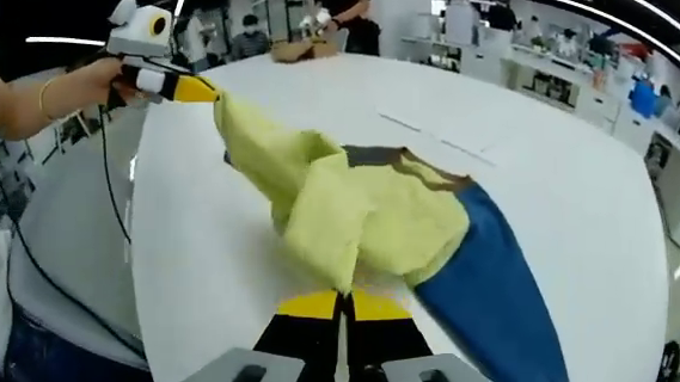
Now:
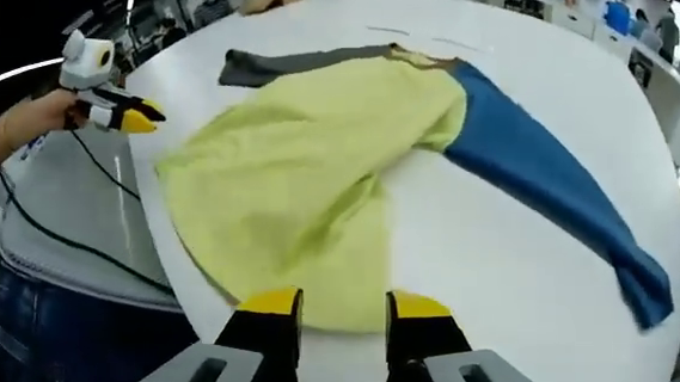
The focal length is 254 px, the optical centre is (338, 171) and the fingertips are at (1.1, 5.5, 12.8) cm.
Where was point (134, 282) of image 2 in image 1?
[110, 339]
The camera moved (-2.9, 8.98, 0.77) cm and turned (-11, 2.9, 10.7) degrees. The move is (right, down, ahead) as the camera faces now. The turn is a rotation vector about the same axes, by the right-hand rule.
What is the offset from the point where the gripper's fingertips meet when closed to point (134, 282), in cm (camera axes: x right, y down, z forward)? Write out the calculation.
Match in image 1: (110, 339)
Lens distortion: too large to triangulate
Estimated depth ~ 15.0 cm
Right of the camera ~ -17.6 cm
Down from the camera ~ 9.6 cm
Offset = (right, down, depth) - fingertips = (-17.6, 9.6, 15.0) - (1.1, 5.5, 12.8) = (-18.7, 4.1, 2.2) cm
Between the fingers? no
